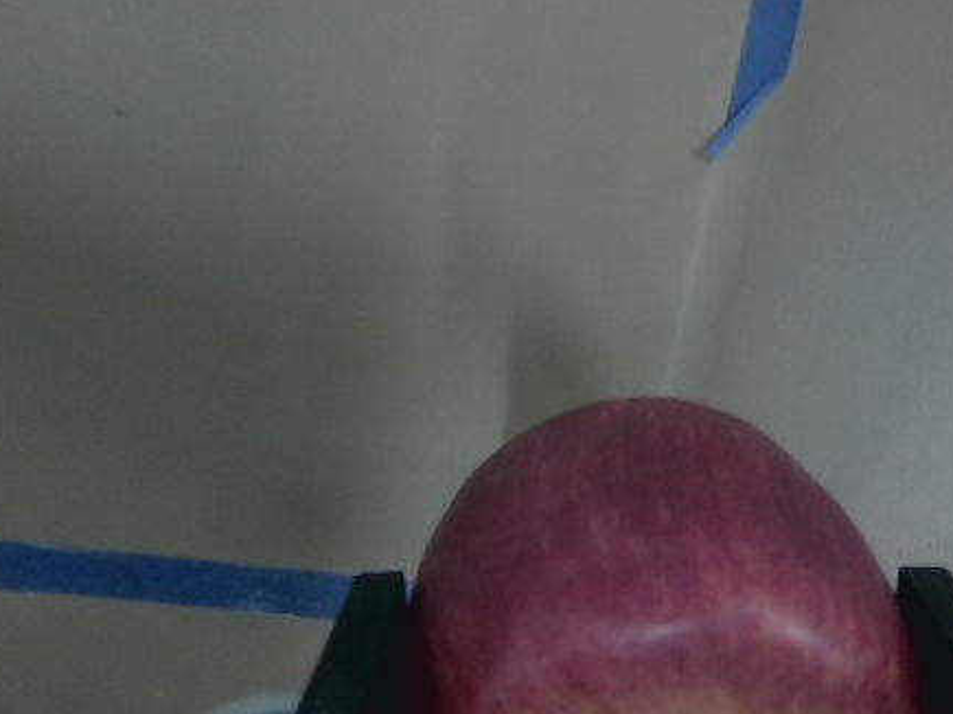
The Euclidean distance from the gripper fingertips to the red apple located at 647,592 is 4 cm.
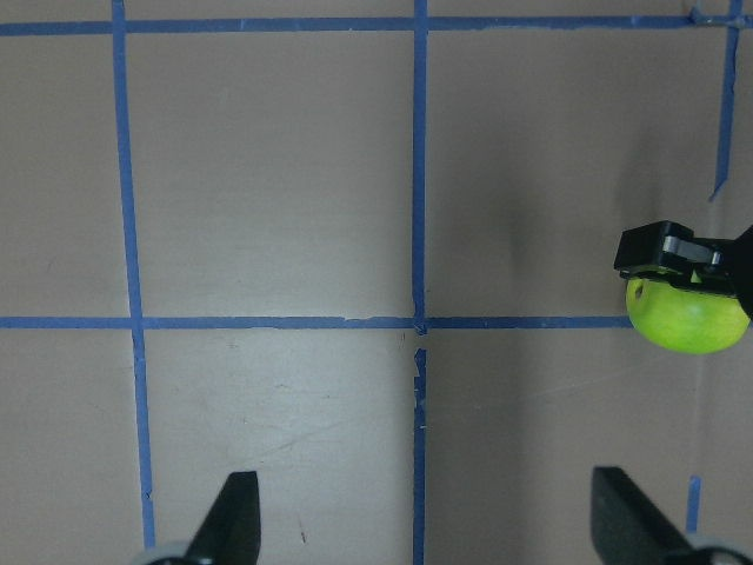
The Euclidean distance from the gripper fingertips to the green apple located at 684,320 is 32 cm.
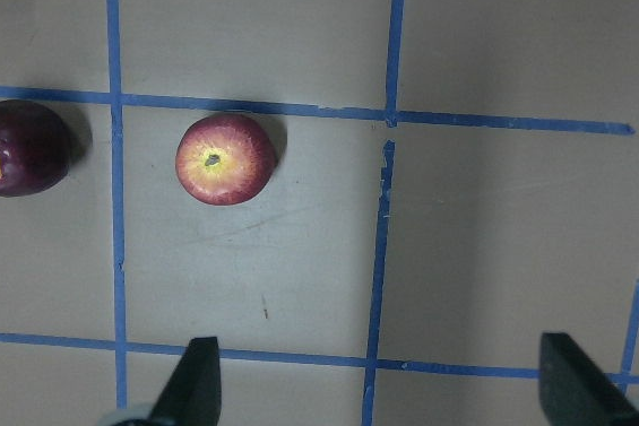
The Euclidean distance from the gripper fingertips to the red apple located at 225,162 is 27 cm.
